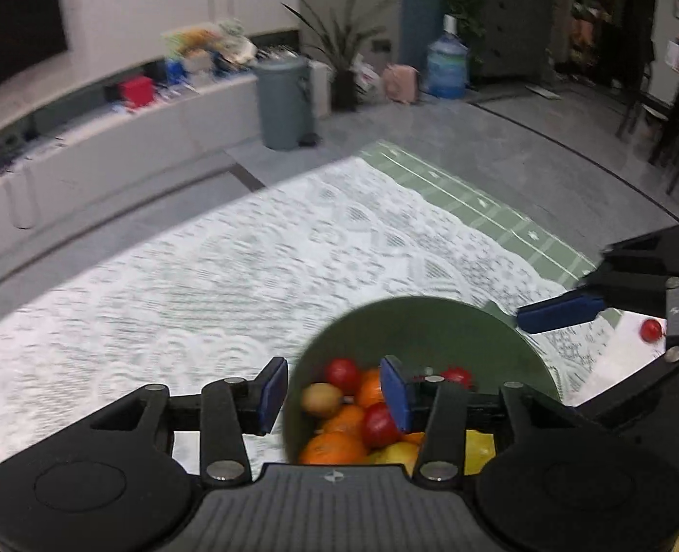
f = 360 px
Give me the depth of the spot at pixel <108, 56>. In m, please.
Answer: 1.180 meters.
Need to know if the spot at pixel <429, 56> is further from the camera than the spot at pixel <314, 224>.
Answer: Yes.
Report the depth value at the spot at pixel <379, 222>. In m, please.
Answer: 0.484 meters.
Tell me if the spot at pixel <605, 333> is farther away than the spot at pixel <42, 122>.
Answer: No.
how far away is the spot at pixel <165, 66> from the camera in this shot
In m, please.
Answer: 1.408 meters.
